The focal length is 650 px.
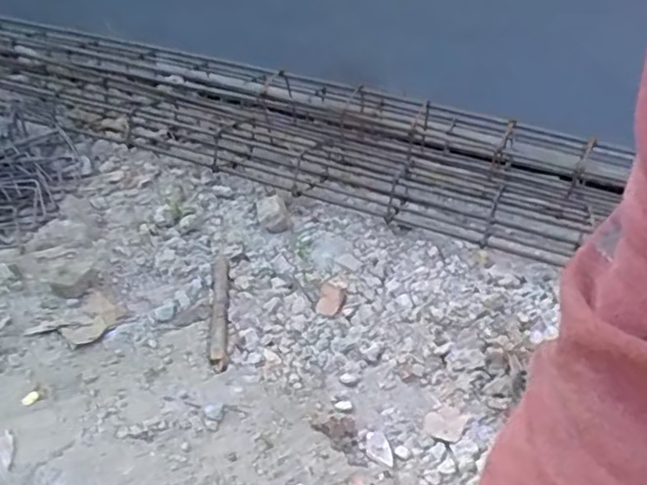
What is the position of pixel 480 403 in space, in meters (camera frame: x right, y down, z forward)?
(0.217, 0.223, 0.895)

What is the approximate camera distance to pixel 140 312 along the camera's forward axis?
3.151 feet

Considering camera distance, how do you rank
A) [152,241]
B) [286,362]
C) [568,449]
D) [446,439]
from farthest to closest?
[152,241] → [286,362] → [446,439] → [568,449]

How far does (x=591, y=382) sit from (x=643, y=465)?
2.9cm

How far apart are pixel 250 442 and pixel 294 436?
0.184 feet

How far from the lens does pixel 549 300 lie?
3.604 ft

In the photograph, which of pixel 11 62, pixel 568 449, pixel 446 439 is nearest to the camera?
pixel 568 449

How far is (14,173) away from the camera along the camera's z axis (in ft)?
3.84

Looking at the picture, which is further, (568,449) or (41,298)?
(41,298)

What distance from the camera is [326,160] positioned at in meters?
1.35

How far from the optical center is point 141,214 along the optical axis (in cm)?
116.6

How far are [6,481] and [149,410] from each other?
0.17 meters

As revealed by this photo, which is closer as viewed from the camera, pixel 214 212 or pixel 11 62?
pixel 214 212

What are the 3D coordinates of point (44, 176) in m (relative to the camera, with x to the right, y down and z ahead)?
(-0.519, -0.123, 1.214)

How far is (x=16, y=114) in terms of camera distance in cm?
132.3

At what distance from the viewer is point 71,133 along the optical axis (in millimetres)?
1350

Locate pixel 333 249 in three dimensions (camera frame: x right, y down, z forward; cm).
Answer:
(1.8, 1.2, 114.6)

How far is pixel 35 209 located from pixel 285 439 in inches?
25.03

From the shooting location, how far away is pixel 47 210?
1129 millimetres

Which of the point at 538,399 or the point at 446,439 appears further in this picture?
the point at 446,439

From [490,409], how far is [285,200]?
0.55 m

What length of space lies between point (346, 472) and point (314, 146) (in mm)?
772

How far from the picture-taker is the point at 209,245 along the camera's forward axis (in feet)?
3.72
